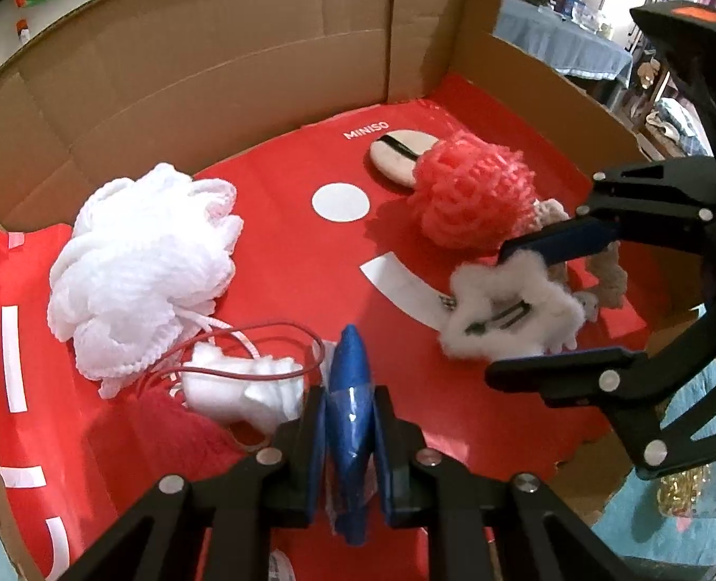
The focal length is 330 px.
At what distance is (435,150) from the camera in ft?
0.40

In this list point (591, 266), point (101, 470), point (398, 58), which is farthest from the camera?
point (398, 58)

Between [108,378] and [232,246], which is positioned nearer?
[108,378]

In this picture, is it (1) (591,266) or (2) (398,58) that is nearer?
(1) (591,266)

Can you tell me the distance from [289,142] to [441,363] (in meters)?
0.17

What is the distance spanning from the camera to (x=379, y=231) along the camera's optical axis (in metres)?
0.17

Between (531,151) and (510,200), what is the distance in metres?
0.11

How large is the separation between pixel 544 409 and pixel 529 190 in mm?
103

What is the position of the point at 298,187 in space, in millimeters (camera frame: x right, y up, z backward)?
(-34, 60, -181)

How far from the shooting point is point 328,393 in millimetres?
108

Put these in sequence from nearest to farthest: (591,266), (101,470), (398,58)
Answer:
(101,470)
(591,266)
(398,58)

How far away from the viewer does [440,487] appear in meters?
0.06

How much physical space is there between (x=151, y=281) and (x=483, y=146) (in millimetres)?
135

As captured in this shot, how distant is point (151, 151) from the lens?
0.500 feet

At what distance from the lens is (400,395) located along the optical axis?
130 mm

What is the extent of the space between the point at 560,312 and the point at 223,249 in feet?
0.46

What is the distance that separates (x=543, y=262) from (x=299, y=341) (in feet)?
0.39

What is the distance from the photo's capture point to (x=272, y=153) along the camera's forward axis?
195 millimetres

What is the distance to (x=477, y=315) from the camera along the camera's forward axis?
0.13m

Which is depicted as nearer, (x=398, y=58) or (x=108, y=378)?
(x=108, y=378)

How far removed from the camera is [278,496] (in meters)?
0.07

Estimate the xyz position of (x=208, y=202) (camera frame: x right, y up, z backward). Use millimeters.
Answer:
(-59, 36, -115)

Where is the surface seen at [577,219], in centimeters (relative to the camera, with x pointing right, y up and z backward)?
(9.8, 3.3, -11.9)
